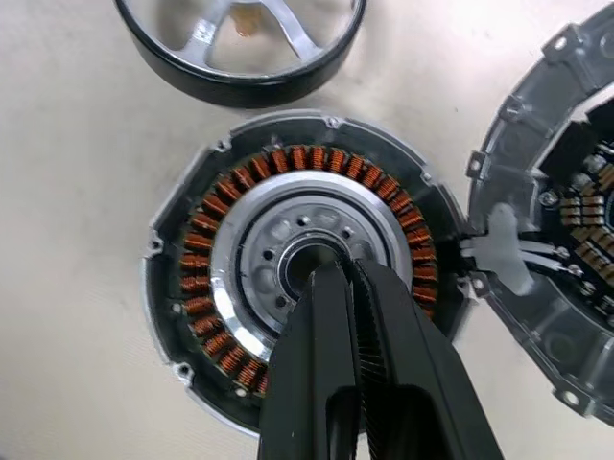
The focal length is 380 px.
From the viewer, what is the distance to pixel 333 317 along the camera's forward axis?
0.068 metres

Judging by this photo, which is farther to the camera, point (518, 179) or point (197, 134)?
point (197, 134)

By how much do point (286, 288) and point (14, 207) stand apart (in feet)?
0.311

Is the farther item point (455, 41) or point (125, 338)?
point (455, 41)

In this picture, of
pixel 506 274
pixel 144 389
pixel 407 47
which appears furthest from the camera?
pixel 407 47

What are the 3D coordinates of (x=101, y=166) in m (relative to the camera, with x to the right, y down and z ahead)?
(-0.069, -0.021, 0.129)

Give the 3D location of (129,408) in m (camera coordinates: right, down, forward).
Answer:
(-0.055, 0.057, 0.118)

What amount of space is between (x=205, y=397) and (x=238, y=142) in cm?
6.9

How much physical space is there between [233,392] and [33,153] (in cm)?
10.3

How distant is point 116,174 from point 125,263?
0.031 meters

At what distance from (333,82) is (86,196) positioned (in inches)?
3.85

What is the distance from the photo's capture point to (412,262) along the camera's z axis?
11.4 cm

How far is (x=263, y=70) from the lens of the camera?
0.141 m

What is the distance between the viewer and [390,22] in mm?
152

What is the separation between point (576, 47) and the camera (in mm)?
88

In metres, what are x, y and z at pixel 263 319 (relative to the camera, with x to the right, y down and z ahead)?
(-0.011, 0.025, 0.105)

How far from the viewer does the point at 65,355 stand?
11.9 cm

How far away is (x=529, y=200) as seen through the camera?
9.8 cm

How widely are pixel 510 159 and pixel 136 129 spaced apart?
4.70 inches

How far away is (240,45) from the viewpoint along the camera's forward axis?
0.141 metres

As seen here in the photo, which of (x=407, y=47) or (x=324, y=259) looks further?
(x=407, y=47)

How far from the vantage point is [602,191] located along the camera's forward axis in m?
0.090

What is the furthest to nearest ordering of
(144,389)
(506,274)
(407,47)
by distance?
(407,47) > (144,389) > (506,274)
